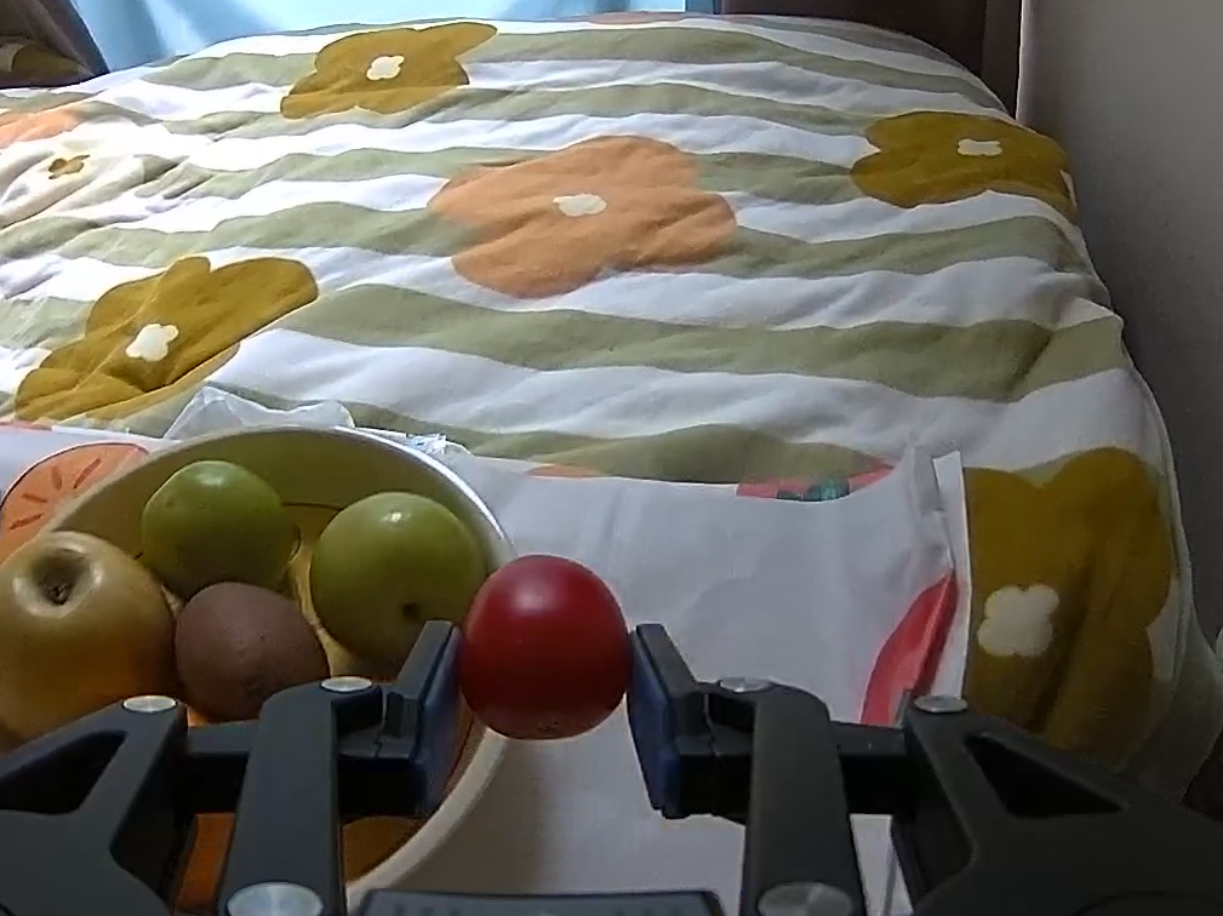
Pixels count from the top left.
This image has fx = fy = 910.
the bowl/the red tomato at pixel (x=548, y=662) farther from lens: the bowl
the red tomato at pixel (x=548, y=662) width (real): 25 mm
